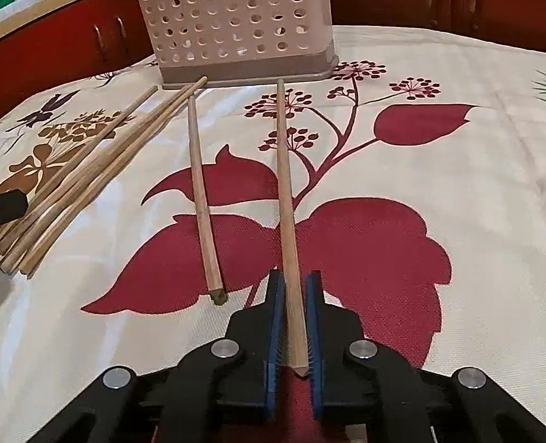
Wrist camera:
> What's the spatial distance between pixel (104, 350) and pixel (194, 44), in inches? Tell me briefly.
Around 10.8 inches.
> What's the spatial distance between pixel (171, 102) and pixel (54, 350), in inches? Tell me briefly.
Around 9.3 inches.
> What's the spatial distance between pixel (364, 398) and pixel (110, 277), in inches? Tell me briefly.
Around 5.2 inches.
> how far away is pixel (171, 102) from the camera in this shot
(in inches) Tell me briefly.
Pixel (171, 102) sits about 11.7 inches away.
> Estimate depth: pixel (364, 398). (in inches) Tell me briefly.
I'd say 2.7 inches.
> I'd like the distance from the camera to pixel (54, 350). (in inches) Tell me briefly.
Estimated at 5.0 inches.
